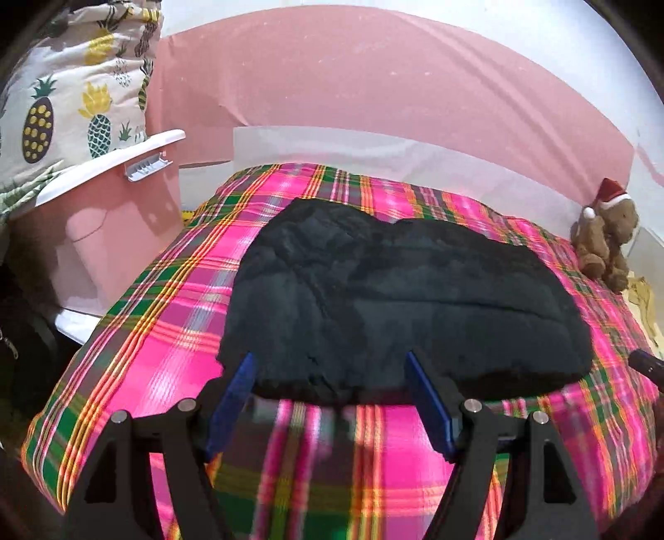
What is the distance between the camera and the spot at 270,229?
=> 11.4 inches.
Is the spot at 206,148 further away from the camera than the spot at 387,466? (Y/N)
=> Y.
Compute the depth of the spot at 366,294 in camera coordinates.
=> 8.6 inches.
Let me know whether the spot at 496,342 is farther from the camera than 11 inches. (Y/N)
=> N.
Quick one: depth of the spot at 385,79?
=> 22.2 inches.
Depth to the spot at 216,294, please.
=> 12.2 inches.
